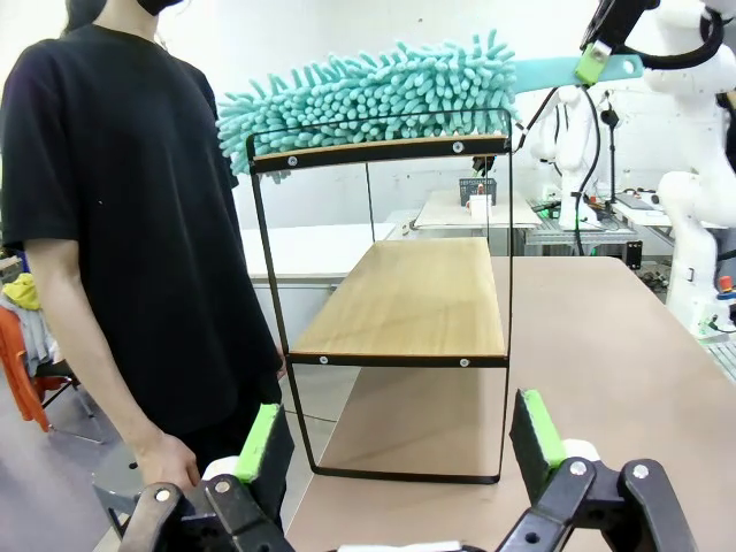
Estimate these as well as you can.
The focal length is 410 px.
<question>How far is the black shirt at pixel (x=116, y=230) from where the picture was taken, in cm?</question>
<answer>The camera depth at the black shirt at pixel (x=116, y=230) is 43.4 cm.</answer>
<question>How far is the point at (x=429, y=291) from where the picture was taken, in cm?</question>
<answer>The camera depth at the point at (x=429, y=291) is 48.7 cm.</answer>
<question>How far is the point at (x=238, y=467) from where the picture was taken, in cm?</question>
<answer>The camera depth at the point at (x=238, y=467) is 10.2 cm.</answer>
